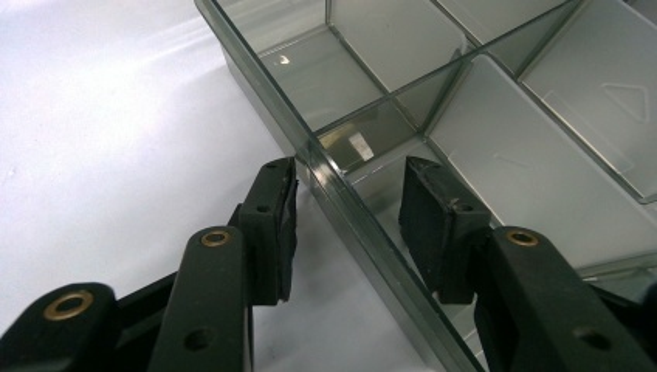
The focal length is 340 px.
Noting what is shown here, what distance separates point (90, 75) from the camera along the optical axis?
0.129 m

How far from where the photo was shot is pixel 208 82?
0.428 feet

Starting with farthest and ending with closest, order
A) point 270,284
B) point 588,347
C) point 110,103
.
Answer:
point 110,103, point 270,284, point 588,347

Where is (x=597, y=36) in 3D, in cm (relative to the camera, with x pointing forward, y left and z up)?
(10.2, -8.2, 4.6)

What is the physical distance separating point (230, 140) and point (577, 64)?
121 mm

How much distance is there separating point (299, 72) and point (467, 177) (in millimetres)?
75

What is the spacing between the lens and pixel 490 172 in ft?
0.337

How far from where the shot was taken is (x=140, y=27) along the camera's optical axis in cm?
14.0

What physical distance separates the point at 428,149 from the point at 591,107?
0.057 metres

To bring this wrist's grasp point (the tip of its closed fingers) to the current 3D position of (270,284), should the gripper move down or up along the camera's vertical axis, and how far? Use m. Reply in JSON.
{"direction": "down", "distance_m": 0.019}

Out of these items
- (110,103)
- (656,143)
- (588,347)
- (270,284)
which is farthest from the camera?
(110,103)

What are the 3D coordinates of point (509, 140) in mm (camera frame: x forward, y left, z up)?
(90, -48, 12)

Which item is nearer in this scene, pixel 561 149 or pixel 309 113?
pixel 561 149

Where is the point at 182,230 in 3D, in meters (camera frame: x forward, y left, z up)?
(0.108, 0.047, -0.014)

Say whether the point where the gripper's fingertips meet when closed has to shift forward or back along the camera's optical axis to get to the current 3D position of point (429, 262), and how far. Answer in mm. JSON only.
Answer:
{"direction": "back", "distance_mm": 36}

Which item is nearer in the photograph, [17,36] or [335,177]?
[335,177]

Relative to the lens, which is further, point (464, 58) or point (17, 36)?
point (17, 36)

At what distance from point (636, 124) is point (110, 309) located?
148 mm

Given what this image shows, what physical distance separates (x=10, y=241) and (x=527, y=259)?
141 mm

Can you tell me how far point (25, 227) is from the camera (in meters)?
0.106

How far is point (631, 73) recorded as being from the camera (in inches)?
3.93

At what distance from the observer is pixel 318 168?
80 mm

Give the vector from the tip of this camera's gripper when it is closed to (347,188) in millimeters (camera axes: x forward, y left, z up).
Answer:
(-42, 6, 1)

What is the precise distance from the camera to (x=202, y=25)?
0.465 ft

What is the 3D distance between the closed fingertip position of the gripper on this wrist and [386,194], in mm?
10

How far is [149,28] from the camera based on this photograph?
14.0cm
